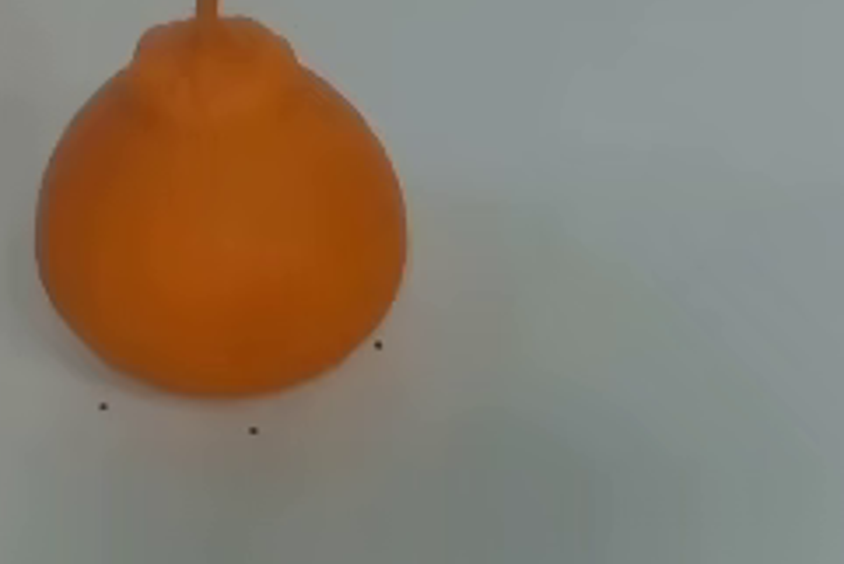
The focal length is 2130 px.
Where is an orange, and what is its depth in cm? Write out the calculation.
Position in the image: (222, 215)
Opposite edges: (104, 85), (332, 365)
Apparent span = √((332 − 104)² + (365 − 85)²) = 361 px
Physical span ≈ 7.9 cm
Depth = focal length × physical span / apparent span = 2130 × 7.9 / 361 = 46.6 cm
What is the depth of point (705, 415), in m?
0.491
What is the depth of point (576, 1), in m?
0.594
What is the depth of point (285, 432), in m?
0.487
